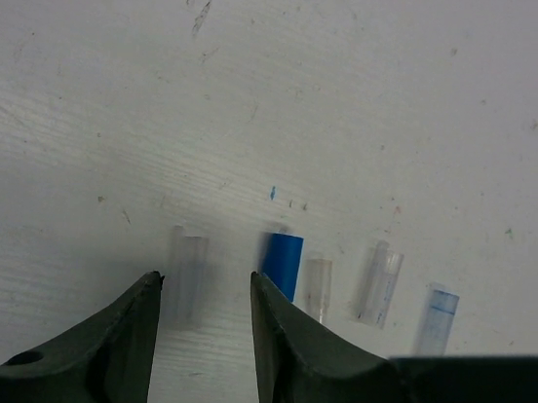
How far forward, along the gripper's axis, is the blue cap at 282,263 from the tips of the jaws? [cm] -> Estimated 1.9cm.
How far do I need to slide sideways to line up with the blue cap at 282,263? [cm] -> Roughly 3.1cm right for the blue cap at 282,263.
